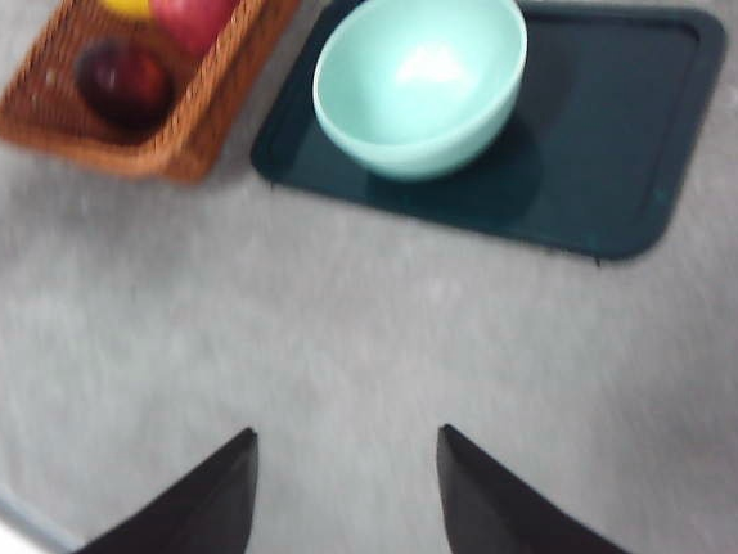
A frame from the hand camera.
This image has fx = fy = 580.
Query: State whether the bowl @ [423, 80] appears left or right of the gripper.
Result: Right.
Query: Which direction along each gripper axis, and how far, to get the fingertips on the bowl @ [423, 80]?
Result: Right: 5.1 cm; up: 7.3 cm; forward: 30.3 cm.
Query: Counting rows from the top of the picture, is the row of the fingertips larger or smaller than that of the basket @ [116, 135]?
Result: Larger.
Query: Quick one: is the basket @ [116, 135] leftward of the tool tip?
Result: Yep.
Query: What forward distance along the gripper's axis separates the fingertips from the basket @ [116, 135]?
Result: 38.8 cm.
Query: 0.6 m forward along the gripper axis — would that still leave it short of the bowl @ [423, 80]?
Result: Nope.
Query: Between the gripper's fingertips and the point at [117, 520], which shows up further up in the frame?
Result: The gripper's fingertips.
